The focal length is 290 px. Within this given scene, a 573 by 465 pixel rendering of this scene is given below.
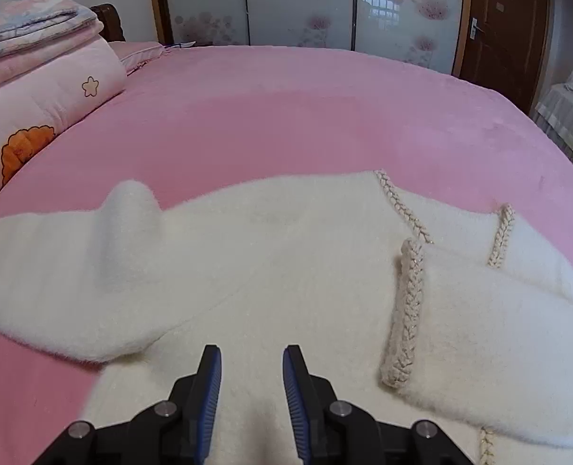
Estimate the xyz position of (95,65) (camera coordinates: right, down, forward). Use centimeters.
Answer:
(-50.1, -49.9, 58.2)

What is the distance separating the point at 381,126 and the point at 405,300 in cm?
38.3

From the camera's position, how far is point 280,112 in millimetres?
518

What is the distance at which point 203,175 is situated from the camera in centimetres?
36.0

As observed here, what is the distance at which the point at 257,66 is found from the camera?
839 mm

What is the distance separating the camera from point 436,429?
6.2 cm

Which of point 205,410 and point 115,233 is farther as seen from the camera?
point 115,233

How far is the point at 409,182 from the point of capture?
36.2cm

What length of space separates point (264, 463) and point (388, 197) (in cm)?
28.6

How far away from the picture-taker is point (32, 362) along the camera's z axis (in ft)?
0.532

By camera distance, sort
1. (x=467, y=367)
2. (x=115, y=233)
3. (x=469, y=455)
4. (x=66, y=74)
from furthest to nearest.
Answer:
(x=66, y=74), (x=115, y=233), (x=467, y=367), (x=469, y=455)

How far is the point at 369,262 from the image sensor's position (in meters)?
0.253

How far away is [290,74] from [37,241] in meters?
0.746

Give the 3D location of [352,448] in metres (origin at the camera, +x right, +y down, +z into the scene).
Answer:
(0.019, 0.053, 0.057)

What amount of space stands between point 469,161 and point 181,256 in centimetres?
48.8

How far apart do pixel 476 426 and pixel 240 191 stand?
32.0cm

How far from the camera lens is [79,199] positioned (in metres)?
0.332

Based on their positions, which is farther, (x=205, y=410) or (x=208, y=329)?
(x=208, y=329)

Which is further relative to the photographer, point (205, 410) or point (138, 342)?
point (138, 342)

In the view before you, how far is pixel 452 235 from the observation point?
0.288m

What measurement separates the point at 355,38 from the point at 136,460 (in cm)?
216.6

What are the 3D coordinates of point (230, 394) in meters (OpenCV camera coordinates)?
(-0.035, 0.105, 0.165)

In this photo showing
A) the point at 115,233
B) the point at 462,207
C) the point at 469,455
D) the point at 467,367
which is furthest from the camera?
the point at 462,207
